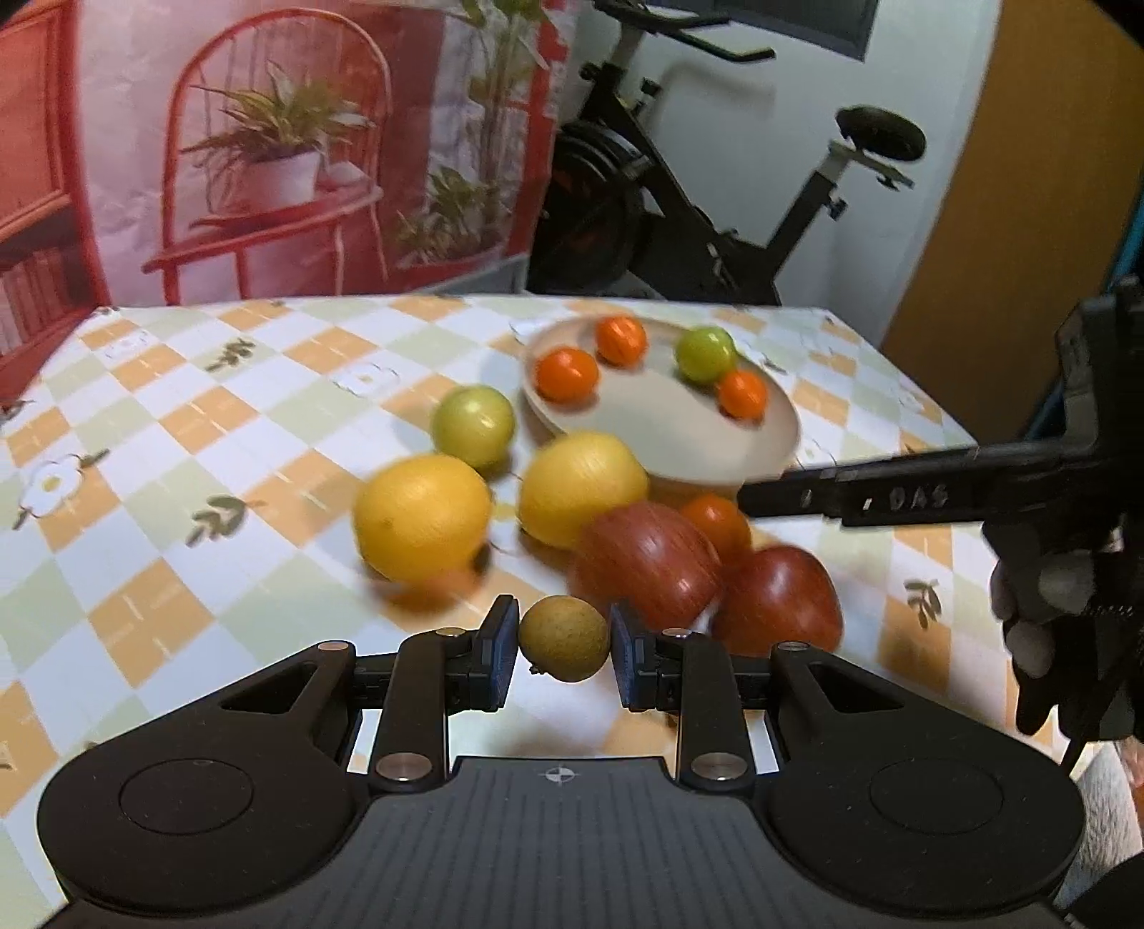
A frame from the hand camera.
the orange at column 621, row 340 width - 39 millimetres
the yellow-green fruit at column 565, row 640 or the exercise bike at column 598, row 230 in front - the yellow-green fruit
